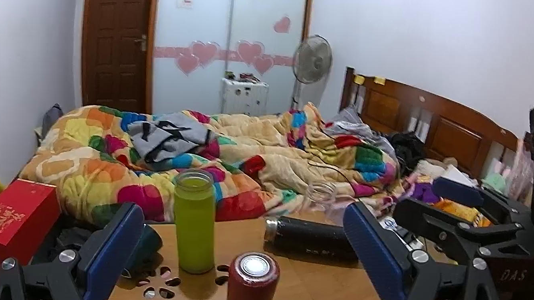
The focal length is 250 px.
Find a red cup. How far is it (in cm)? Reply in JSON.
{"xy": [252, 290], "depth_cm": 23.3}
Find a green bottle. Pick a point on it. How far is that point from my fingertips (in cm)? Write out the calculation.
Where the fingertips would meet: pixel (244, 199), depth ≈ 13.1 cm
Green bottle: pixel (194, 221), depth ≈ 33.4 cm
Ahead = object depth - fingertip depth = 33.4 - 13.1 = 20.3 cm
Right of the fingertips ≈ -7.2 cm
Down from the fingertips ≈ 8.9 cm
Distance = √(ahead² + right² + down²) = √(20.3² + (-7.2)² + 8.9²) = 23.3 cm
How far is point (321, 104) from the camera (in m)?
2.217
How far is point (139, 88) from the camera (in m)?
2.648
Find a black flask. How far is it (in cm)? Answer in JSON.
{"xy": [310, 238], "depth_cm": 42.1}
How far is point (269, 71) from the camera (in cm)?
242.2
